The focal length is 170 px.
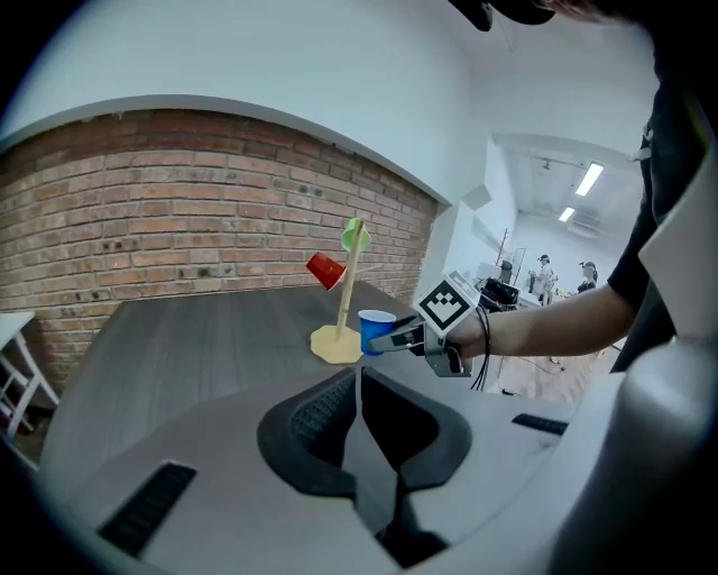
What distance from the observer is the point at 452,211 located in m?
1.267

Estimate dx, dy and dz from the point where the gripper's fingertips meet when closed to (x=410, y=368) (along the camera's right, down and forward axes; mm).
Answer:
(133, 181, 316)

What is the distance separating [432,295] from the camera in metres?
0.235

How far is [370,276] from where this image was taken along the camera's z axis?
1128mm

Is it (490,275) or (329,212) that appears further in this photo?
(490,275)

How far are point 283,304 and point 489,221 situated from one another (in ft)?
9.619

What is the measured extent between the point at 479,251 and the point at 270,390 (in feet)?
9.477

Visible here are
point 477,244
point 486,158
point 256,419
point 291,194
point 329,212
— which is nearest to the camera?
point 256,419

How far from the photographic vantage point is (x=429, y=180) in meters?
0.949

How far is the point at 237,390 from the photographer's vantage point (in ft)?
0.874

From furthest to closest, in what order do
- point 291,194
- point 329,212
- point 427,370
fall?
point 329,212
point 291,194
point 427,370

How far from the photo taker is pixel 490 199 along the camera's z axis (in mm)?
1246

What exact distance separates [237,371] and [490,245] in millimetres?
3551

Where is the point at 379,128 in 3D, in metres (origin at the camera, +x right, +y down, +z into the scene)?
(0.097, -0.712, 0.617)

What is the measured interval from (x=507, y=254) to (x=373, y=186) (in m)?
4.615

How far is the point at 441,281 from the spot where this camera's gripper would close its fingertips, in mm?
174

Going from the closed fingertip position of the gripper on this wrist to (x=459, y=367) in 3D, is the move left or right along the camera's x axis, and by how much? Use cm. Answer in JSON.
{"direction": "right", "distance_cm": 15.7}

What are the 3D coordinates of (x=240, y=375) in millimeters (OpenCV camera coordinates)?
(-258, 202, 301)

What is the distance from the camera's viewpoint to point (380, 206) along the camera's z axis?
970 millimetres

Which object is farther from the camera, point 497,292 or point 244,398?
point 497,292

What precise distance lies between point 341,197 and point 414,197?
2.055ft

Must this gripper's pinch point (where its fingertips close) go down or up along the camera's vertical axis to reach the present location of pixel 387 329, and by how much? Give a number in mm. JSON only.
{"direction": "down", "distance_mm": 35}

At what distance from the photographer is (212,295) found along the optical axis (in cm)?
55.9

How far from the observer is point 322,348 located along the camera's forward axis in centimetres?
43.5

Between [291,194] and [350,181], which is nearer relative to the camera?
[291,194]

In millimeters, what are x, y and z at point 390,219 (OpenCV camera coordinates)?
(211, -420, 1062)

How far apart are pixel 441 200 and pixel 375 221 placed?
665 millimetres
